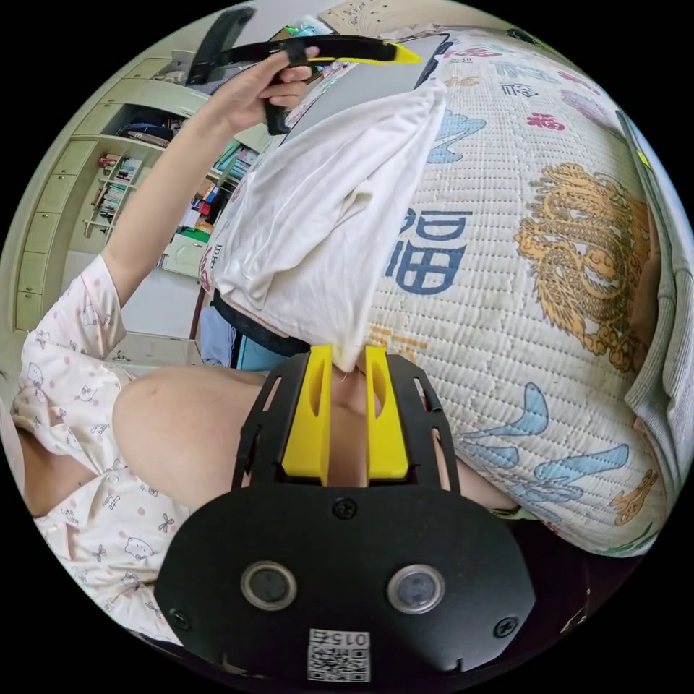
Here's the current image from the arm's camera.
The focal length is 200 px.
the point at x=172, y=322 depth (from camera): 3210 mm
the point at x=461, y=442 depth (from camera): 202 mm
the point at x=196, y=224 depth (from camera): 2619 mm
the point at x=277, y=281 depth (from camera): 349 mm
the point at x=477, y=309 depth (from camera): 177 mm
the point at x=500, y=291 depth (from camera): 161 mm
